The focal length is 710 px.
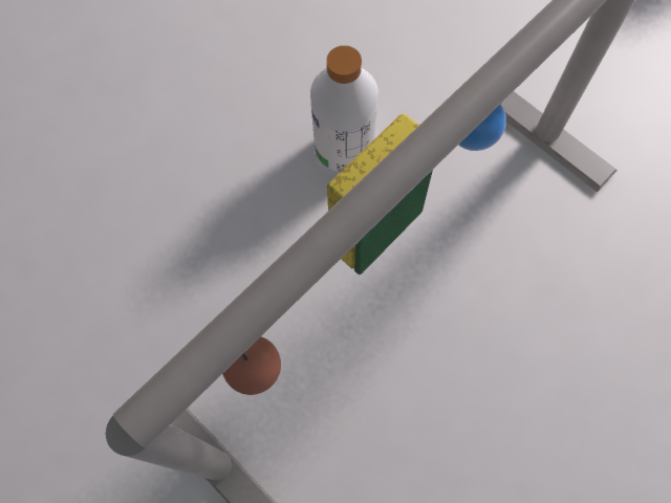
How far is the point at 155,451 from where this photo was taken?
0.397 m

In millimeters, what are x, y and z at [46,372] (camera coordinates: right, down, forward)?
(-277, 116, 684)

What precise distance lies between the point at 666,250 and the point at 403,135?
0.398 m

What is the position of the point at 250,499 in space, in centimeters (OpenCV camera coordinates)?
(-7.5, 21.9, 62.9)

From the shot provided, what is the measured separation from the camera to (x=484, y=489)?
64.1 centimetres

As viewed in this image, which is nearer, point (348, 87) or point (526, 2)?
point (348, 87)

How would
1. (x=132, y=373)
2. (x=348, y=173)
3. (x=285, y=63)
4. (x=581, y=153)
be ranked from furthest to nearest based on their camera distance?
(x=285, y=63) > (x=581, y=153) > (x=132, y=373) > (x=348, y=173)

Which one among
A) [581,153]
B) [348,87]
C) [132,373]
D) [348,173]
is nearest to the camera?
[348,173]

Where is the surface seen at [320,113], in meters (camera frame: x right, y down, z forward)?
(-0.014, -0.125, 0.647)

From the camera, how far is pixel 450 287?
2.321 ft

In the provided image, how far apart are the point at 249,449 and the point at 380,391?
133 mm

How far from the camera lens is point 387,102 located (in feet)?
2.568

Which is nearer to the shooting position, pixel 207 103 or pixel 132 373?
pixel 132 373

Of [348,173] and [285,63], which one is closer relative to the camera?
[348,173]

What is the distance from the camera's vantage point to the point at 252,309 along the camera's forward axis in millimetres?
391

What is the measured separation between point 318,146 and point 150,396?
39.4 cm

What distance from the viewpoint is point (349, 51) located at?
2.005ft

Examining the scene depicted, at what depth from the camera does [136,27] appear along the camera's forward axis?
82.2cm

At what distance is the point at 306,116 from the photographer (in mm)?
778

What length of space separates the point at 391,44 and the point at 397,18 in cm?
3.7

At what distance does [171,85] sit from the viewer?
31.27 inches

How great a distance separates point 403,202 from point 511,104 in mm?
335

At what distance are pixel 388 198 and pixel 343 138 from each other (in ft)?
0.877
